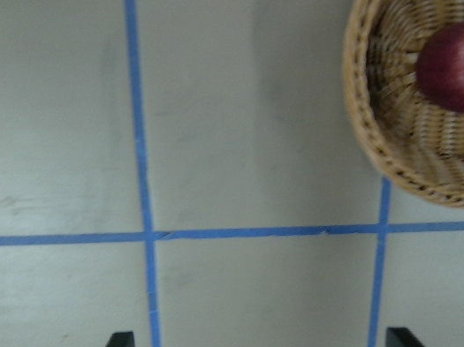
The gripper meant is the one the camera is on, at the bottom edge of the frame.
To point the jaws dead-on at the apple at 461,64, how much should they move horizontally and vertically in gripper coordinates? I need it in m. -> Go 0.17 m right and 0.14 m up.
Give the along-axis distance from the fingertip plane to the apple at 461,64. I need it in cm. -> Around 17 cm forward.
